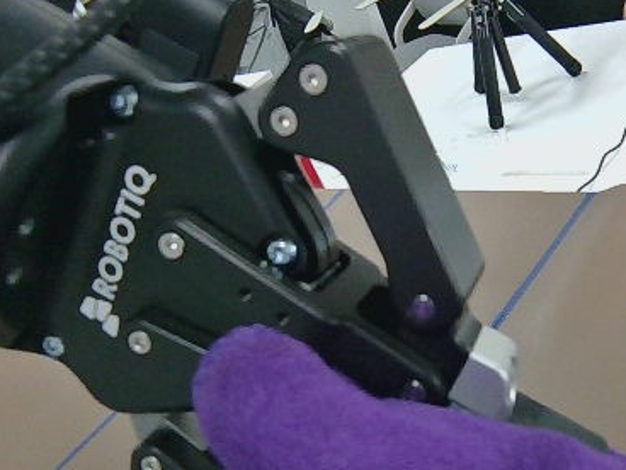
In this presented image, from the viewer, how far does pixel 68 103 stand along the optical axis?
16.7 centimetres

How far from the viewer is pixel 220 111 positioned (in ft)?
0.536

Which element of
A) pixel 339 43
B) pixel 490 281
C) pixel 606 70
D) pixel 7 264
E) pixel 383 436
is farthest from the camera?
pixel 606 70

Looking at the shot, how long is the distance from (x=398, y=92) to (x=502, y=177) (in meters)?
1.044

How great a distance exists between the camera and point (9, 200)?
0.543ft

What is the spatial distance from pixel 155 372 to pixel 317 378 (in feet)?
0.214

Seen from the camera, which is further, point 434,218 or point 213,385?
point 434,218

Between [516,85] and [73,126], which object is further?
[516,85]

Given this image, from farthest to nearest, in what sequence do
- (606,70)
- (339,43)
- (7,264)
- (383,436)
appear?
(606,70)
(7,264)
(339,43)
(383,436)

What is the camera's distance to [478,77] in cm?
143.6

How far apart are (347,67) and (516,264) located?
2.224 ft

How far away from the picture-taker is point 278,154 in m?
0.171

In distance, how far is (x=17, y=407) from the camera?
1.054m

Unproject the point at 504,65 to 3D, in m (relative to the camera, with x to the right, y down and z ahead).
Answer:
(0.331, -0.293, 1.355)

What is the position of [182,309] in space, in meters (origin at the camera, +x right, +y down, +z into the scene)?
(-0.028, 0.016, 0.176)

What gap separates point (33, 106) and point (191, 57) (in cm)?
5.4

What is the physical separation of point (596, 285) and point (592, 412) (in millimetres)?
159

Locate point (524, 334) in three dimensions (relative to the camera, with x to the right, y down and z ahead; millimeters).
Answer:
(194, 91, 701)

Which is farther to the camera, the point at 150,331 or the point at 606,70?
the point at 606,70

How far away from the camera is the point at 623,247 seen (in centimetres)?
73.5

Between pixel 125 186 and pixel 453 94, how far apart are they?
1.412m

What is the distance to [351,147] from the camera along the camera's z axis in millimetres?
158

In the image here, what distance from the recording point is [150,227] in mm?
173
